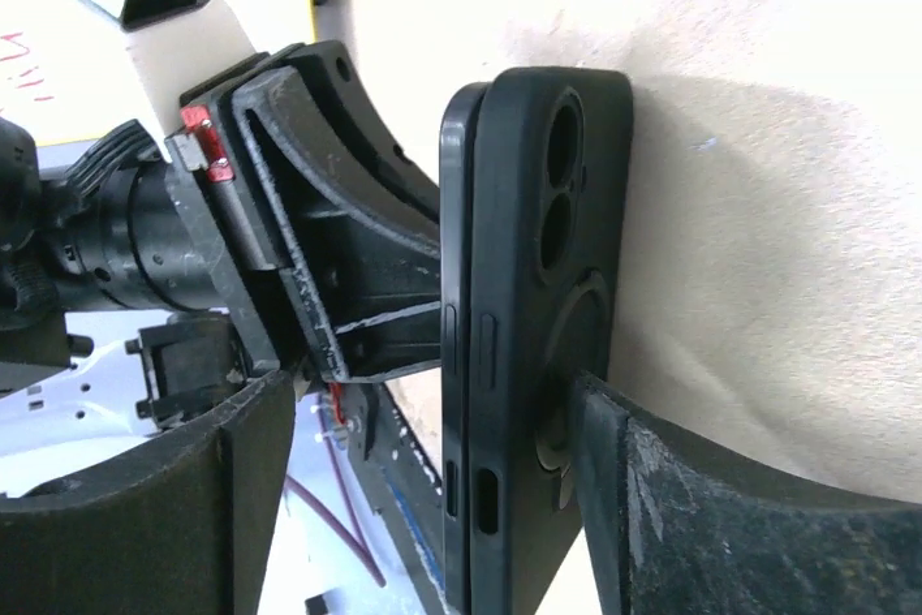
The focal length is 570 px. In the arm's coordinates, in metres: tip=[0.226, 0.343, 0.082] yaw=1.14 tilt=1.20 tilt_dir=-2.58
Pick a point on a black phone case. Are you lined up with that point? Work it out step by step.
Black phone case: at (552, 137)
Where the gripper would land if lowered vertically: (630, 337)
Gap right in the picture ≈ 0.019 m (measured in the arm's xy plane; from this camera angle, the point appears left of the landing spot)
Gap up in the picture ≈ 0.062 m
Picture right, in the arm's axes = (cos(yaw), sin(yaw)) = (cos(1.14), sin(1.14)) = (0.418, 0.909)
Picture up, in the arm's axes = (-sin(yaw), cos(yaw)) = (-0.909, 0.418)
Move = gap right × picture right + gap up × picture up = 0.019 × (0.418, 0.909) + 0.062 × (-0.909, 0.418) = (-0.048, 0.043) m
Goal = tip + move = (0.226, 0.343) + (-0.048, 0.043) = (0.178, 0.386) m
Length of the move = √((-0.048)² + 0.043²) = 0.064 m
Lined up (within 0.02 m)? 0.064 ≥ 0.02, so no
